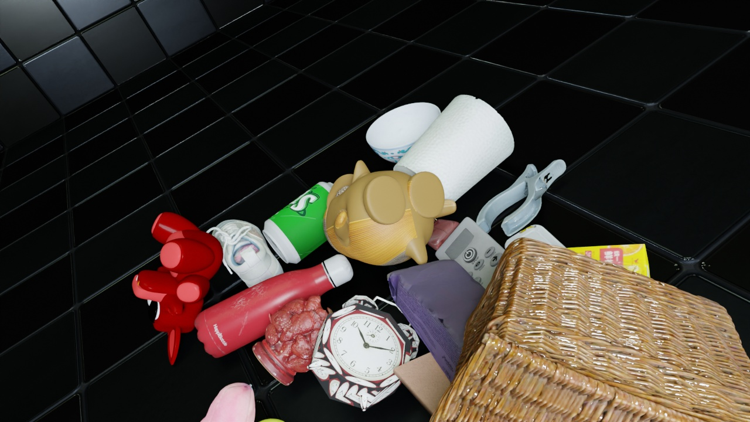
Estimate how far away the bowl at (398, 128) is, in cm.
100.4
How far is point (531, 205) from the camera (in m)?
0.798
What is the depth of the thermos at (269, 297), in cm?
79.6
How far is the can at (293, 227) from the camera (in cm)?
90.9
